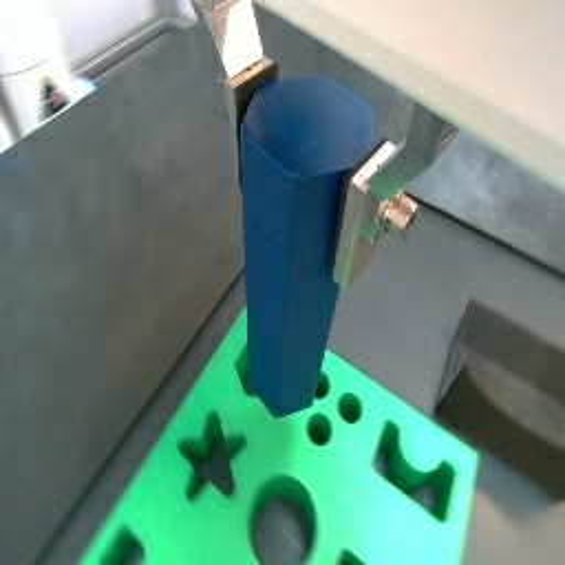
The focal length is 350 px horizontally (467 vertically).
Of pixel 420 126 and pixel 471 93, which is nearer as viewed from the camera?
pixel 471 93

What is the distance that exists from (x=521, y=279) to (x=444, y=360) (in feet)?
0.523

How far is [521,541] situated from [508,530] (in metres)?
0.010

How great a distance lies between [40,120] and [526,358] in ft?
1.885

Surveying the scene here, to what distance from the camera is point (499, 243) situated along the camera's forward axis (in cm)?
47.0

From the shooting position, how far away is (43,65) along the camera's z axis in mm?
391

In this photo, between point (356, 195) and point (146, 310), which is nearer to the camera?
point (356, 195)

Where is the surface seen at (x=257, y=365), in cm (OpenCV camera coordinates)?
(-1.2, 3.8, 21.6)

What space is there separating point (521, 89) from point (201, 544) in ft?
0.881

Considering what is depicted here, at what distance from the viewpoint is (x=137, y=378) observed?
1.110ft

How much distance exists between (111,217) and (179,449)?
17.3 cm

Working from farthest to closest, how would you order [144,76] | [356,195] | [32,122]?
[32,122]
[144,76]
[356,195]

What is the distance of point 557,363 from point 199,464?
1.199 ft

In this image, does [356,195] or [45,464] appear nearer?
[356,195]

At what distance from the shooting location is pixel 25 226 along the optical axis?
274 millimetres

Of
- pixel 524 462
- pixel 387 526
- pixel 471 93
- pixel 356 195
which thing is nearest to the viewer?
pixel 471 93

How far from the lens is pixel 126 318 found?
334 mm

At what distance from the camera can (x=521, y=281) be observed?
17.27 inches

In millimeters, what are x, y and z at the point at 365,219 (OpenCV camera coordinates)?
(31, -17, 119)

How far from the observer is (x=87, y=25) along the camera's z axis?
647 millimetres

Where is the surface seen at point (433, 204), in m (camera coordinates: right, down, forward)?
(0.231, -0.089, 0.503)

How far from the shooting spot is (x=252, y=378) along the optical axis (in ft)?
0.772

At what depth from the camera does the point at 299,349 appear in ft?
0.611
